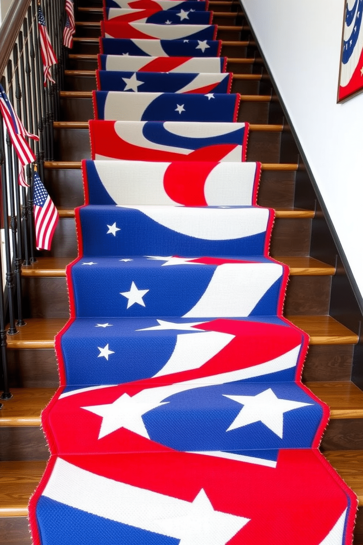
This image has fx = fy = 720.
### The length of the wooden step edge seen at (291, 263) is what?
~0.99 metres.

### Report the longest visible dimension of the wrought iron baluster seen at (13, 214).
~0.78 metres.

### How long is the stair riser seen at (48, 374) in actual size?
~0.98 metres.

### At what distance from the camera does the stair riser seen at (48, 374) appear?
~2.07 metres.

